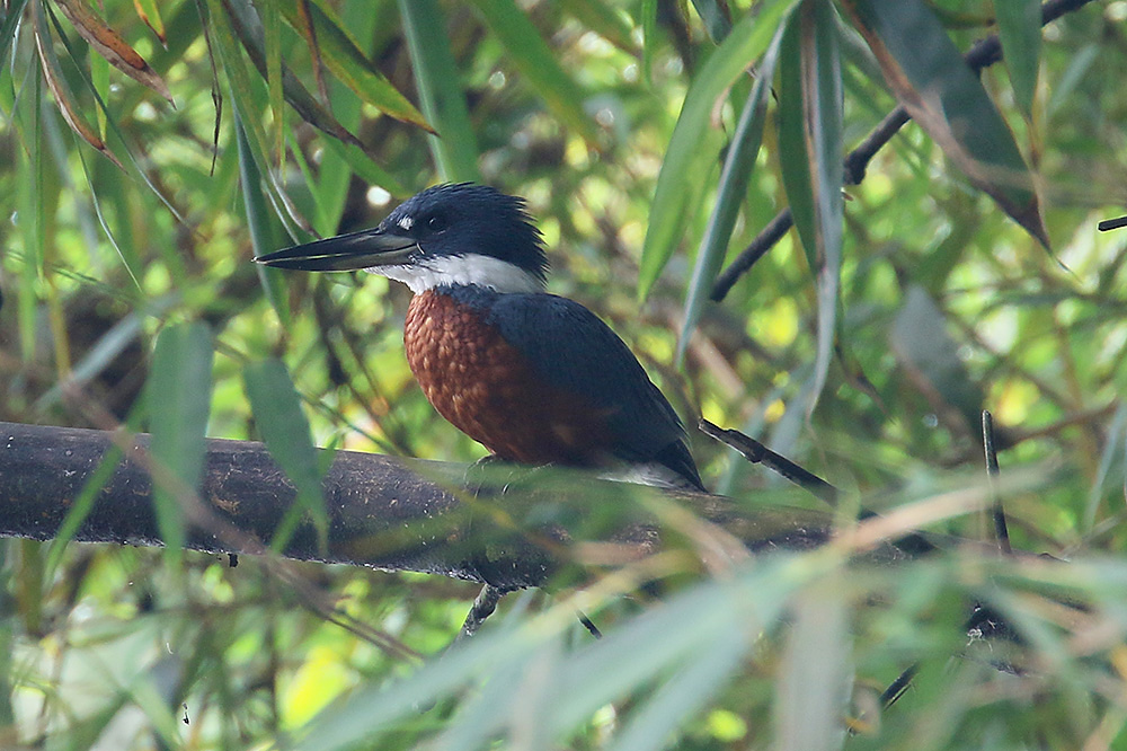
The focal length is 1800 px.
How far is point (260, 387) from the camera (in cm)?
91.1
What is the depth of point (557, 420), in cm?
115.4
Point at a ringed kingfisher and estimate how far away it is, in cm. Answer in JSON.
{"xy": [508, 338], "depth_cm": 116.5}
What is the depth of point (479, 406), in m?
1.160
